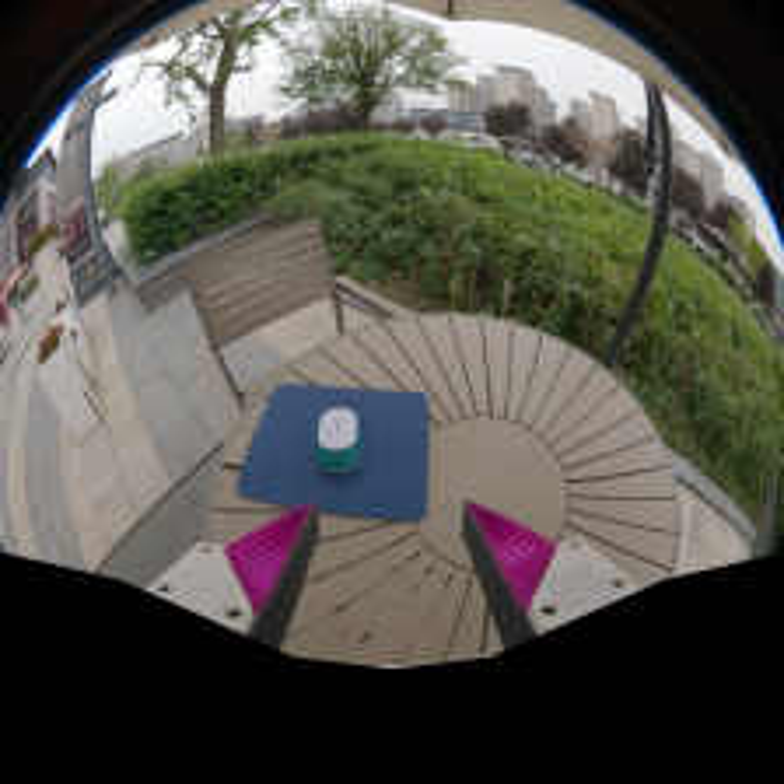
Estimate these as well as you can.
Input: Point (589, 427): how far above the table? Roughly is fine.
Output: 0cm
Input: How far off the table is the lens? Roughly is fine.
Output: 37cm
